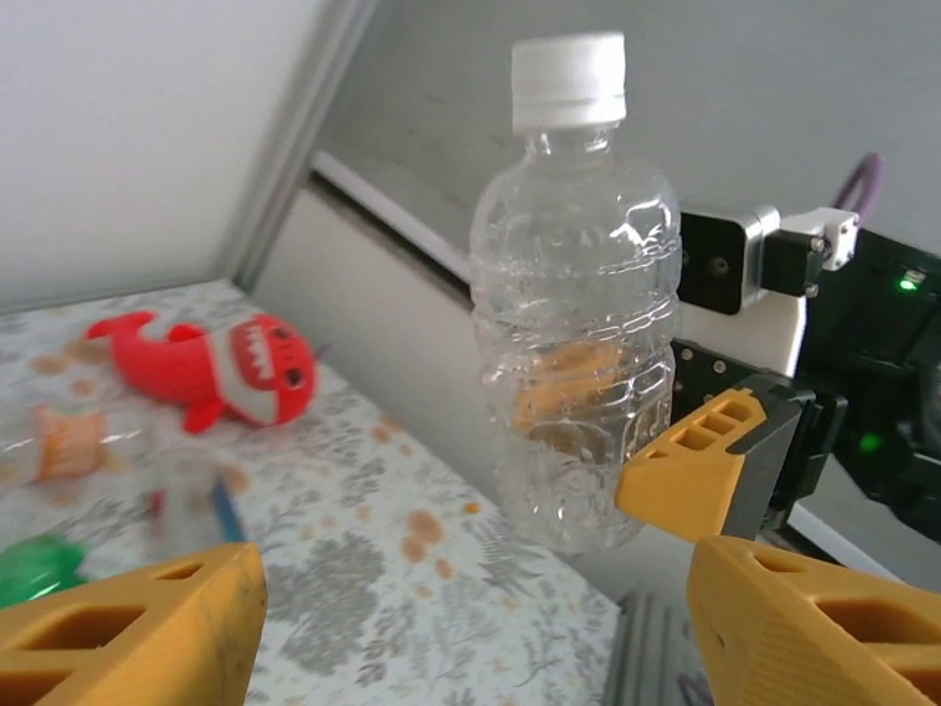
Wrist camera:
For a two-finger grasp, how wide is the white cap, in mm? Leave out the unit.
30
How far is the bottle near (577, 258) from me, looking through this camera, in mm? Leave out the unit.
157
